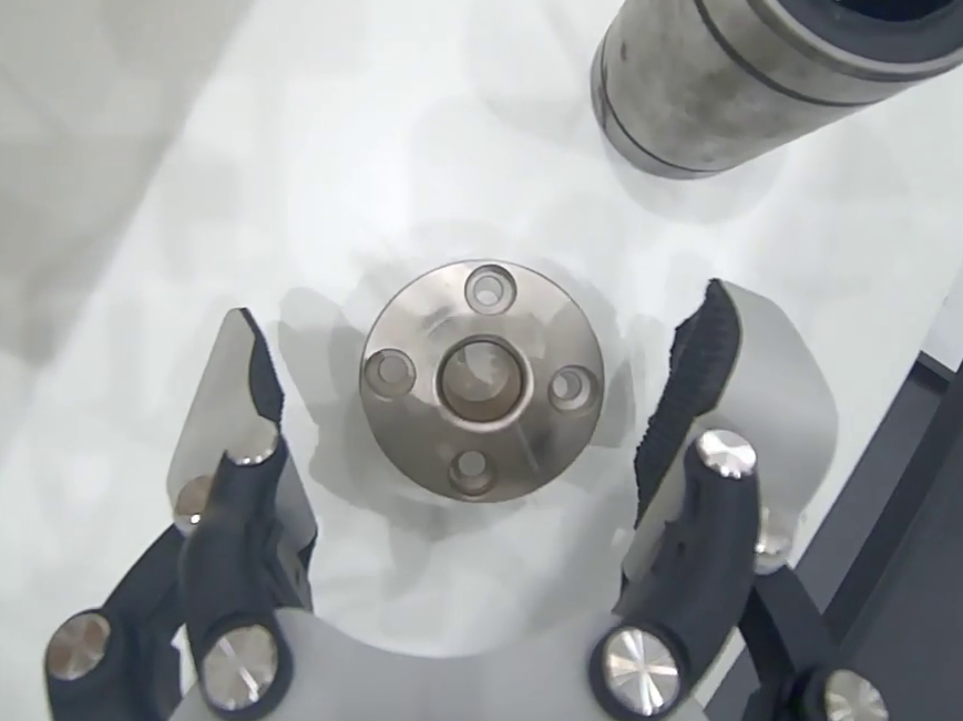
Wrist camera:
**Question:** Not the length, the width: how wide is the round metal flange, in metres?
**Answer:** about 0.052 metres

**Question:** What depth does the camera see the round metal flange at, in metres?
**Answer:** about 0.114 metres

